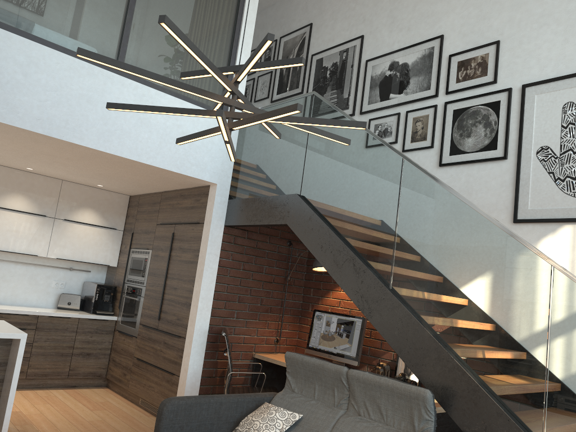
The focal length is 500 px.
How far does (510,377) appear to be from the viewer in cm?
273

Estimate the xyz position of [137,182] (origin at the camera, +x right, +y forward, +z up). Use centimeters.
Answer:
(-167, 553, 37)

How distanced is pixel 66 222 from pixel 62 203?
229mm

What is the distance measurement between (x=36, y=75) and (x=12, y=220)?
237 cm

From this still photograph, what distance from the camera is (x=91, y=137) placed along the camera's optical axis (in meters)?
4.20

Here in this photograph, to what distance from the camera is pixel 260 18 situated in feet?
25.0

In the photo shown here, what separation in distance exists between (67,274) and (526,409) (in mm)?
5506

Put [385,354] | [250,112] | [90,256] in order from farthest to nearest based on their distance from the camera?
[90,256] → [385,354] → [250,112]

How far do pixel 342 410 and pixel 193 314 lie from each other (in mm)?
2030

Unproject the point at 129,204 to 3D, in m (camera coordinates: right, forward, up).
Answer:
(-2.08, 6.54, 0.15)

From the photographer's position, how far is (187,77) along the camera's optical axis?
2.17 metres

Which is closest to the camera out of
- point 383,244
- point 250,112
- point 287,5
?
point 250,112

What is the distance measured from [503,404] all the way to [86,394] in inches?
182

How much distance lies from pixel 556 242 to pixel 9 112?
428cm

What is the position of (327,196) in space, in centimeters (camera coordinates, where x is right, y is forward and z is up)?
(32, 409, 16)

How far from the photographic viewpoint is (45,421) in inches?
177

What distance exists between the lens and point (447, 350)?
3010 millimetres

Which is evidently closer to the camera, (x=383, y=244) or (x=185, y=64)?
(x=383, y=244)

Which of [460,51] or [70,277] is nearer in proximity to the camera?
[460,51]

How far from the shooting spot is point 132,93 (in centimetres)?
445

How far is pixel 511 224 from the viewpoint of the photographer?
161 inches

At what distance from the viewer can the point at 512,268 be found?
2.84 m
